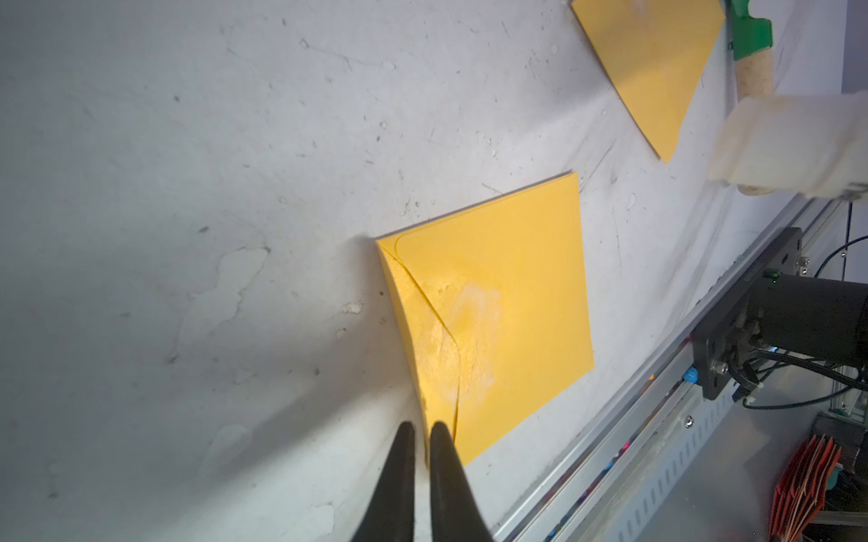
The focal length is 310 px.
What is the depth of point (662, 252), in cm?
20.8
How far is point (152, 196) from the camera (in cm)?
8.2
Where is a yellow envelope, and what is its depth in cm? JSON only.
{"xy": [486, 269], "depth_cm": 13.6}
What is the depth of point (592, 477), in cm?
20.9
